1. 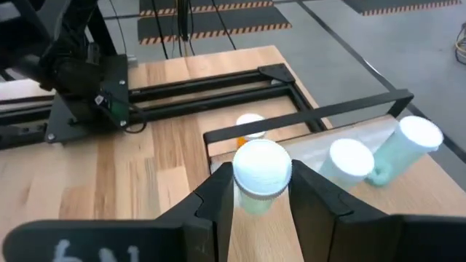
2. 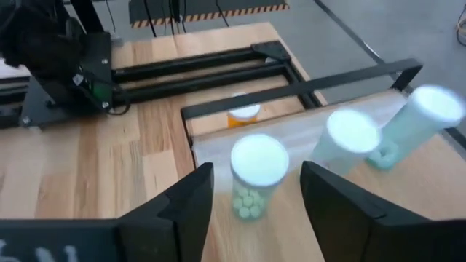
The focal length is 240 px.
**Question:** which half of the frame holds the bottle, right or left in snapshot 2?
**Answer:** Right

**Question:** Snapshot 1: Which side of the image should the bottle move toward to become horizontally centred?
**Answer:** Left

